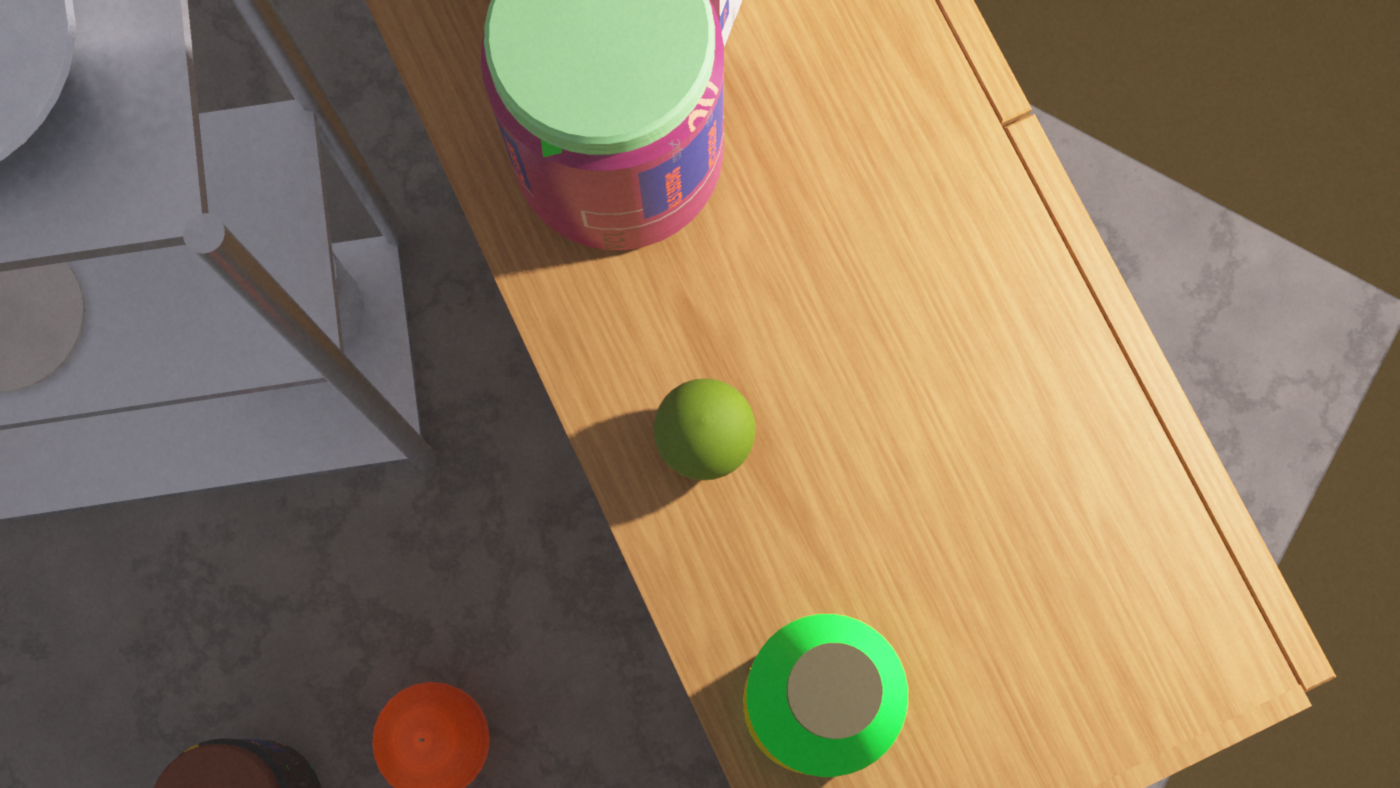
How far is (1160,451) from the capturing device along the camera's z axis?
0.724 metres

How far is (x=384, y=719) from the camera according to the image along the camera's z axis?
3.923 feet

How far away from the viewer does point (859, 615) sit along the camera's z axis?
713mm

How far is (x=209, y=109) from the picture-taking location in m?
1.342

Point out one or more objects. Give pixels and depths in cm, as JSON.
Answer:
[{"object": "ball", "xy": [704, 429], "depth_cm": 68.8}]

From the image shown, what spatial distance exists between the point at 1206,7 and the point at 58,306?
1740 millimetres

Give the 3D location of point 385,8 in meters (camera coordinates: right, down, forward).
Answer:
(-0.132, -0.162, 0.764)

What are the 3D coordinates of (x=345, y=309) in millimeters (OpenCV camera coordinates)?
(-243, -58, 1246)

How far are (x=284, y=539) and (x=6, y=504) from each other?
0.196 metres

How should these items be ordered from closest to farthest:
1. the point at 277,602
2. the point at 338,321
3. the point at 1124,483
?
the point at 1124,483, the point at 338,321, the point at 277,602

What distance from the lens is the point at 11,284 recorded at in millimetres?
1014

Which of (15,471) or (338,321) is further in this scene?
(15,471)

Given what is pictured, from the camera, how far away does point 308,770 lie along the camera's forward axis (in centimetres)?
122.4

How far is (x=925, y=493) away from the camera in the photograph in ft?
2.368

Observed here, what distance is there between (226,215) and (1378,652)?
164.3 centimetres

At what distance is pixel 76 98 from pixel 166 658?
2.007ft

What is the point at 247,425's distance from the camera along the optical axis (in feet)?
4.211

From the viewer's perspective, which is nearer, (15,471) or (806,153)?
(806,153)
